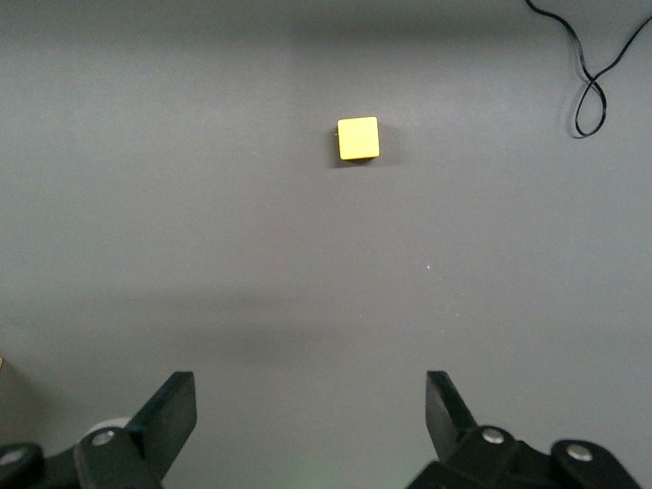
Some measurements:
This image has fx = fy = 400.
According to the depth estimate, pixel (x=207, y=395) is 634 millimetres from the camera.
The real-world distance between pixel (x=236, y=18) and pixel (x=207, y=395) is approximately 565 millimetres.
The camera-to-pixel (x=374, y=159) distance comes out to 557 millimetres.
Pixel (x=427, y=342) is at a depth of 602 millimetres.
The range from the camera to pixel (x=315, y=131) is 553 millimetres.
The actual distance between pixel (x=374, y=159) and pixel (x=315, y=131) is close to 92 millimetres.
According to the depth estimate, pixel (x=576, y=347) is 594 millimetres from the camera.
